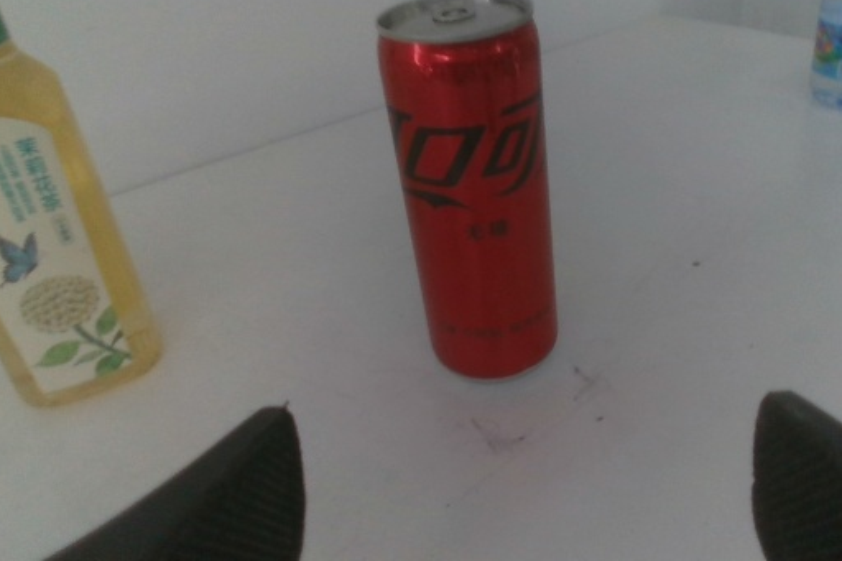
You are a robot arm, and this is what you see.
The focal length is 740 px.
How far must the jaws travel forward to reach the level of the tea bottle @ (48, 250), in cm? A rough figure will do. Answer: About 18 cm.
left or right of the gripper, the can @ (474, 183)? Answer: Left.
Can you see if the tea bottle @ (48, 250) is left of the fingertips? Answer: Yes
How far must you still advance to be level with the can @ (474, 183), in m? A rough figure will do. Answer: 0.15 m or so.
